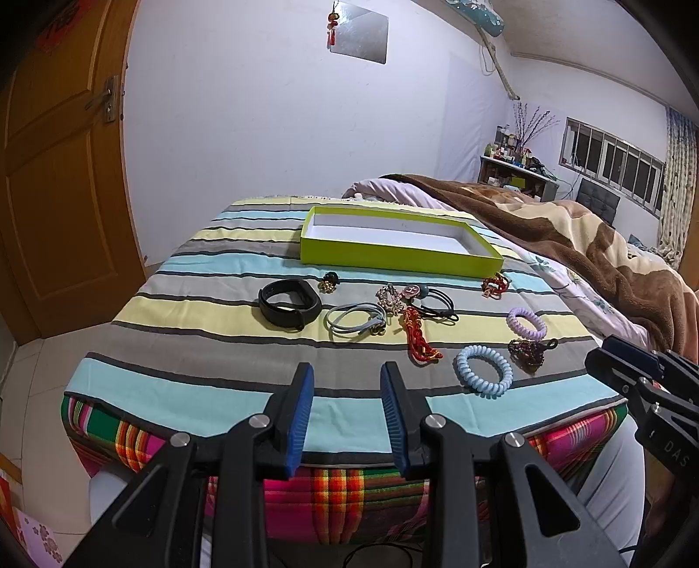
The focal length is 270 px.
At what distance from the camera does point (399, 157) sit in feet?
5.391

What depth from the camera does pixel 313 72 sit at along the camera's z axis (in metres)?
1.044

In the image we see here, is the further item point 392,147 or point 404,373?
point 392,147

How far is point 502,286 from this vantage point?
0.313 metres

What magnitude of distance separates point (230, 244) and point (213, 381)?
0.814ft

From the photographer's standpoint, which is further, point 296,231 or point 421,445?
point 296,231

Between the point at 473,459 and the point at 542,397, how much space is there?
18.0 centimetres

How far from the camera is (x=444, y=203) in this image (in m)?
0.744

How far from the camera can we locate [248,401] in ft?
0.547

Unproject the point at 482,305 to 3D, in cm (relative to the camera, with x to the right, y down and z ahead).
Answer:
(16.5, 0.6, 29.2)

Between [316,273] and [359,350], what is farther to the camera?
[316,273]

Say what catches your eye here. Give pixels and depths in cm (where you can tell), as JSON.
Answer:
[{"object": "empty lime-green tray", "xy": [393, 261], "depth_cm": 32.8}, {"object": "red knotted cord", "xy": [418, 341]}, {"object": "black band", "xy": [286, 303]}, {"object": "light-blue coil bracelet", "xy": [484, 370]}, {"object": "striped cloth", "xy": [184, 350], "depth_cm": 19.6}]

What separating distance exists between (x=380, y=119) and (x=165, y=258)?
1.509m

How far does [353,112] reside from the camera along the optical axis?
1297mm

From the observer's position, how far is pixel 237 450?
6.3 centimetres

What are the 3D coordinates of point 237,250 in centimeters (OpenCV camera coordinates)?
(-14.8, -6.9, 34.5)

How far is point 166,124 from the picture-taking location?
2.776ft

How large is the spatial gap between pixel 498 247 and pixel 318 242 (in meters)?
0.347
